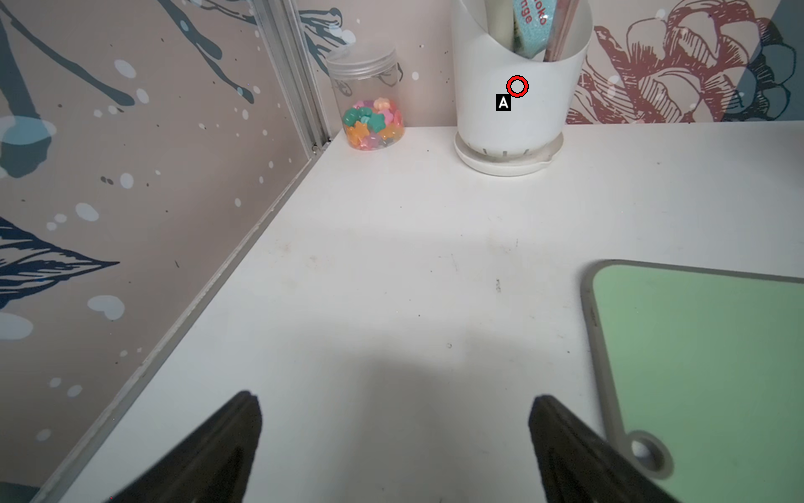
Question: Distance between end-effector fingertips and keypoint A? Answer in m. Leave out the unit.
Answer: 0.262

